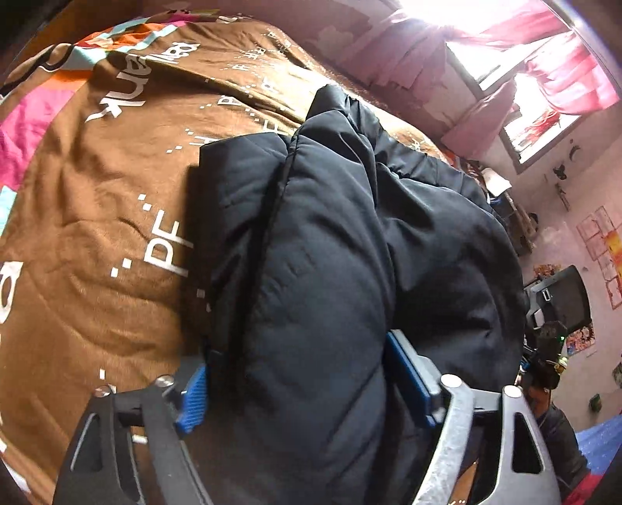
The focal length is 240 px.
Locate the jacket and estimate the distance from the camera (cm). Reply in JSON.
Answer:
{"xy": [331, 272], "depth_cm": 8.7}

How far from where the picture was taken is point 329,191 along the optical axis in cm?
9.6

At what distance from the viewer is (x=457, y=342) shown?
112 millimetres

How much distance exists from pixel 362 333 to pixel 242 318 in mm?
48

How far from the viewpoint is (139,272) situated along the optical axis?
0.10 m

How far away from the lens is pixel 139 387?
7.9cm

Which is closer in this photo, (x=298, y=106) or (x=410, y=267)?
(x=410, y=267)

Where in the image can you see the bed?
(97, 253)

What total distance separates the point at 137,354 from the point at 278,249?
0.265 feet

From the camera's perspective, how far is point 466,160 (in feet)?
3.67

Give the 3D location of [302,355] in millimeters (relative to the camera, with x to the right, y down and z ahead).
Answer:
(-1, 28, 76)

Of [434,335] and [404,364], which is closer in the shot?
[404,364]

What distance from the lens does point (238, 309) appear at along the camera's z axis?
0.09 metres

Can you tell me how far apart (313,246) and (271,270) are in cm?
1.8

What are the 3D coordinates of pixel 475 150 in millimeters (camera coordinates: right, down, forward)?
(1036, -733, 1065)

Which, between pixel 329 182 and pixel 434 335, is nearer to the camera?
pixel 329 182

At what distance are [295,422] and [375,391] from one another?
40 mm

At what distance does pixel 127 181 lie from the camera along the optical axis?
11.6 cm

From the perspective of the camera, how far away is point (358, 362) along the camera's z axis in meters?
0.08
